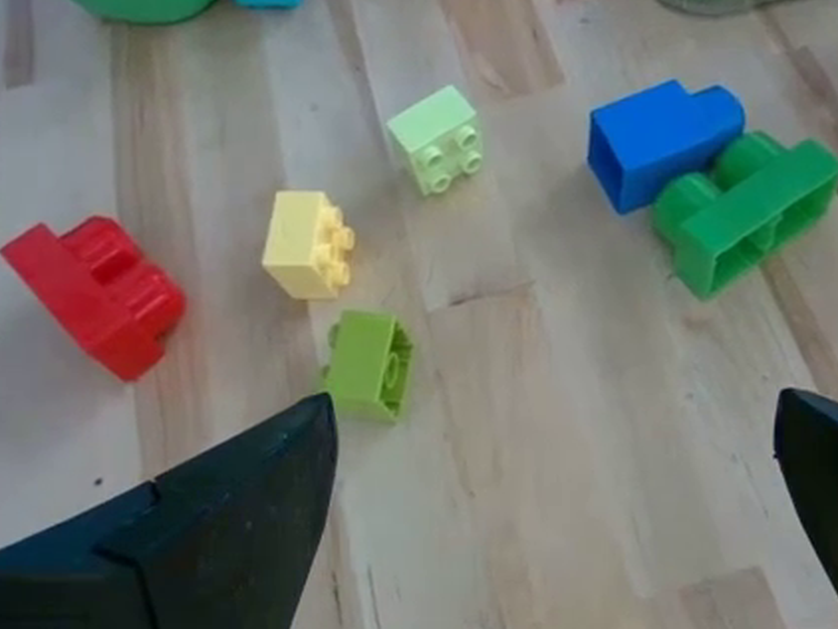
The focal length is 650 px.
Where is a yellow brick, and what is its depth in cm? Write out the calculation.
Pixel: (308, 247)
Opposite edges: (301, 299), (317, 193)
Size in the image = √((317 − 301)² + (299 − 193)²) = 107 px
Actual size ≈ 4.2 cm
Distance = focal length × actual size ÷ size in the image = 650 × 4.2 ÷ 107 = 25.5 cm
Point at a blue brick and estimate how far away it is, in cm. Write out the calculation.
Pixel: (662, 131)
Opposite edges: (594, 173), (731, 94)
Size in the image = √((731 − 594)² + (173 − 94)²) = 158 px
Actual size ≈ 6.1 cm
Distance = focal length × actual size ÷ size in the image = 650 × 6.1 ÷ 158 = 25.1 cm
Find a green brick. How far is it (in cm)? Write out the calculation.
Pixel: (737, 213)
Opposite edges: (673, 252), (823, 147)
Size in the image = √((823 − 673)² + (252 − 147)²) = 183 px
Actual size ≈ 6.7 cm
Distance = focal length × actual size ÷ size in the image = 650 × 6.7 ÷ 183 = 23.8 cm
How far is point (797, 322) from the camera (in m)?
0.246
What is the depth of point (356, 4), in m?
0.325
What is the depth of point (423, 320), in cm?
25.8
